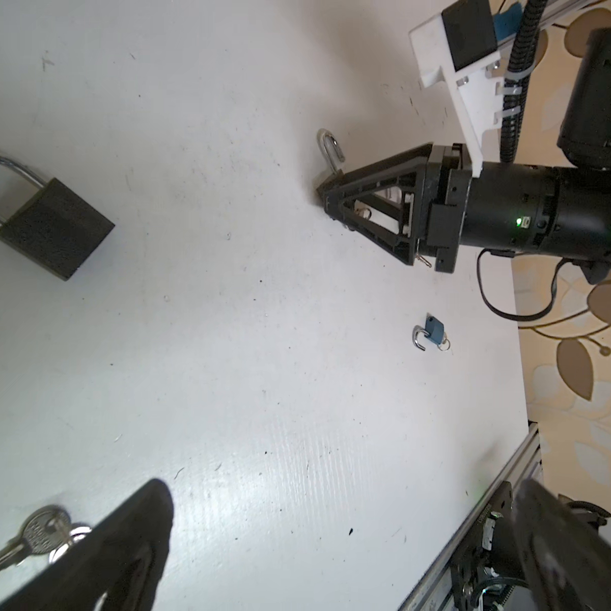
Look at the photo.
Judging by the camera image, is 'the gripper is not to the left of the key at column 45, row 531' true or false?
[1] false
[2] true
2
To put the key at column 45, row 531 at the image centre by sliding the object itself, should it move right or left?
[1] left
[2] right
2
